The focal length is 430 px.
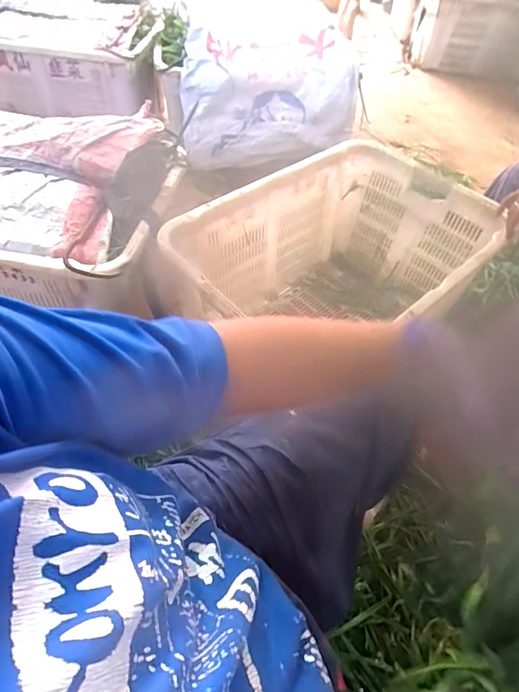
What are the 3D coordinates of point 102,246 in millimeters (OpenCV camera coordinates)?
(-300, -190, 820)

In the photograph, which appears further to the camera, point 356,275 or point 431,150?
point 431,150

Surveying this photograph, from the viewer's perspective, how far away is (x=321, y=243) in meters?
1.261

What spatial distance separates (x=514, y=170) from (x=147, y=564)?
4.678ft

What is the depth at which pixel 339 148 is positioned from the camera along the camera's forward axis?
1.137 m

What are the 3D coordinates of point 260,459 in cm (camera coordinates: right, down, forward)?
(0.1, 12.1, 45.8)

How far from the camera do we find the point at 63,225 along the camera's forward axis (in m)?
0.817

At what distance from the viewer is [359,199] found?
124.1 centimetres

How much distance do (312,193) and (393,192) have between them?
9.74 inches

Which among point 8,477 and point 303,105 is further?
point 303,105

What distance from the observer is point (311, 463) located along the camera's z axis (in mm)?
450

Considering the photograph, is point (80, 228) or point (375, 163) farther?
point (375, 163)

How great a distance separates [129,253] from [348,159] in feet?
2.154

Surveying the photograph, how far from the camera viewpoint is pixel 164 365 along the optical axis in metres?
0.297

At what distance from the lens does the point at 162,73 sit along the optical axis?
1.313 meters

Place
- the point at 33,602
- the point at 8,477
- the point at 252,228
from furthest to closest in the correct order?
the point at 252,228, the point at 8,477, the point at 33,602

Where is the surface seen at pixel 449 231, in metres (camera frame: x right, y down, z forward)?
(0.487, -0.293, 1.099)

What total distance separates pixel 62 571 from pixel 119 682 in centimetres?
5.2

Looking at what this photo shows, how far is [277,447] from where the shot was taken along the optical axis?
0.462 meters

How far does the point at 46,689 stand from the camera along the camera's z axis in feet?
0.503

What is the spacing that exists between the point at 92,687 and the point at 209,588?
120 millimetres

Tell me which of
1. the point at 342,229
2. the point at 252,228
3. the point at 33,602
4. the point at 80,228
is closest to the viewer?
the point at 33,602

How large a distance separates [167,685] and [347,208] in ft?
4.092
